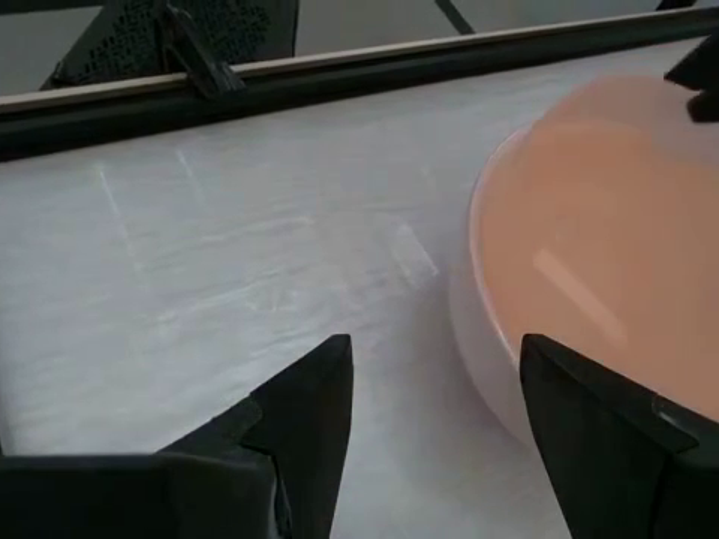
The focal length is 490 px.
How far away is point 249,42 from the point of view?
673 mm

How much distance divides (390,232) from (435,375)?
83 millimetres

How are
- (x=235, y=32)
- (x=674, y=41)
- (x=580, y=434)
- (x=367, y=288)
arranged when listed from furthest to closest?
(x=235, y=32) > (x=674, y=41) > (x=367, y=288) > (x=580, y=434)

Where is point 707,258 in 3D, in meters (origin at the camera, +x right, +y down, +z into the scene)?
(0.174, -0.006, 0.229)

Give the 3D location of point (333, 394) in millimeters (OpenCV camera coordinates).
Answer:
(-4, 22, 85)

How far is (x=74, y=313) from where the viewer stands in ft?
0.698

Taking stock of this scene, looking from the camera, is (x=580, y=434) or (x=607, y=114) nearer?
(x=580, y=434)

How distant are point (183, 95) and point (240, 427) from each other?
260mm

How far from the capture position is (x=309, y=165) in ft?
0.926

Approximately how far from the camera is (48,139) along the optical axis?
25.8 cm

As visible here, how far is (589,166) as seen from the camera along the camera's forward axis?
0.237m

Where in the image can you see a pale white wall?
(486, 352)

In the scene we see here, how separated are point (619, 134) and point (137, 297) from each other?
243 millimetres

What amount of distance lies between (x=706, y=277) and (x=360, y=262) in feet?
0.570

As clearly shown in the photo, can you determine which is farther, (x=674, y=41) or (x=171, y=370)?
(x=674, y=41)

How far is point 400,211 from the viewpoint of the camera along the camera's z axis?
0.279 meters

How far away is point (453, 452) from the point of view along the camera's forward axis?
21.5 centimetres

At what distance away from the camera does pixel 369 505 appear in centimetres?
19.8
